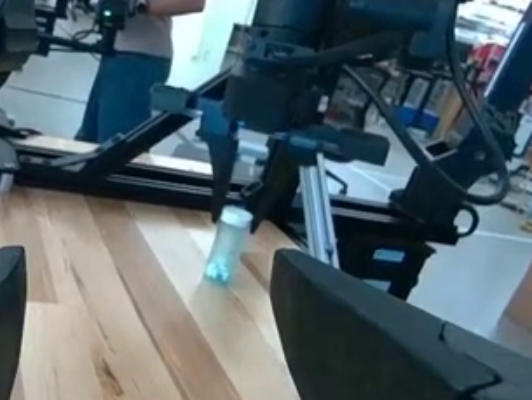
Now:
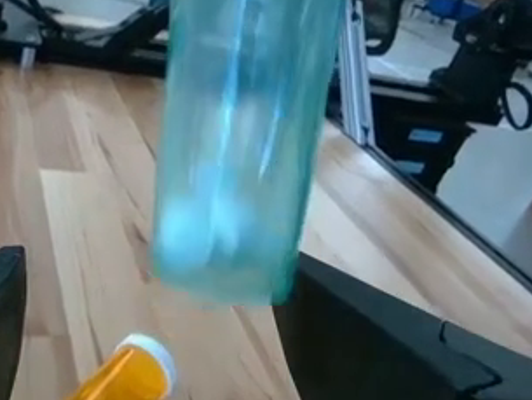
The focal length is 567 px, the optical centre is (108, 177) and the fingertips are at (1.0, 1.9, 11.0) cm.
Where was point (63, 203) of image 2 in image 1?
[34, 337]
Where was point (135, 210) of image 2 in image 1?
[104, 343]
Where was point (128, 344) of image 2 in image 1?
out of view
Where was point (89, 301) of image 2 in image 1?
out of view
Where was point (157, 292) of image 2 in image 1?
out of view
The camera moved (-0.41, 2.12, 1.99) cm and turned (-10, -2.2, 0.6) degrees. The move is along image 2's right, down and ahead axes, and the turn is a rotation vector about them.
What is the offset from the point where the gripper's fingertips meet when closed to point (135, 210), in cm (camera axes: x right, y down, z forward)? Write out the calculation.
In image 1: (104, 343)
Lens distortion: small
Corrected for the turn = (104, 343) rotated by (10, 2.2, -0.6) degrees = (127, 240)
Shift in y = 240 - 210 = 30 px
Pixels from centre = 240 - 177 = 63 px
Depth = (focal length * move down - pixels from centre * move ahead) / shift = (567 * 2.12 - 63 * 1.99) / 30 = (1202.04 - 125.37) / 30 = 1076.67 / 30 = 35.9 cm
Right of the camera = (x - centre x) * depth / focal length = (135 - 108) * 35.9 / 567 = 1.7 cm
Down from the camera = (y - centre y) * depth / focal length = (210 - 177) * 35.9 / 567 = 2.1 cm
From the fingertips = (right, down, depth) - fingertips = (1.7, 2.1, 35.9) - (1.0, 1.9, 11.0) = (0.7, 0.2, 24.9) cm
Would closing now pinch that exact spot? no
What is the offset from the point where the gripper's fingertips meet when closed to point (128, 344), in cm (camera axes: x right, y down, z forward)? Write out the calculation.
In image 1: out of view, so can't triangulate
Depth ~ 22.2 cm
Right of the camera = (x - centre x) * depth / focal length = (128 - 108) * 22.2 / 567 = 0.8 cm
Down from the camera = (y - centre y) * depth / focal length = (344 - 177) * 22.2 / 567 = 6.5 cm
From the fingertips = (right, down, depth) - fingertips = (0.8, 6.5, 22.2) - (1.0, 1.9, 11.0) = (-0.2, 4.6, 11.2) cm
Would closing now pinch that exact spot? no
